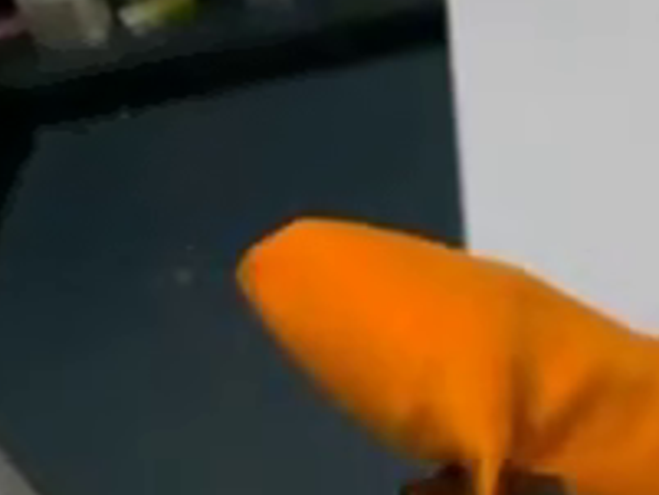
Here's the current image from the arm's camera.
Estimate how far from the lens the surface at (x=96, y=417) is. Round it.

It's about 60 in away.

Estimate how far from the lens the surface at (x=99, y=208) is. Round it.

It's about 72 in away.

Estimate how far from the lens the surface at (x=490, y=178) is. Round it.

It's about 20 in away.

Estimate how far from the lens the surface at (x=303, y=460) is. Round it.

It's about 54 in away.

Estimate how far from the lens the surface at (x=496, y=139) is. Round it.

It's about 20 in away.

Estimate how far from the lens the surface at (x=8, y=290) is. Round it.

It's about 69 in away.

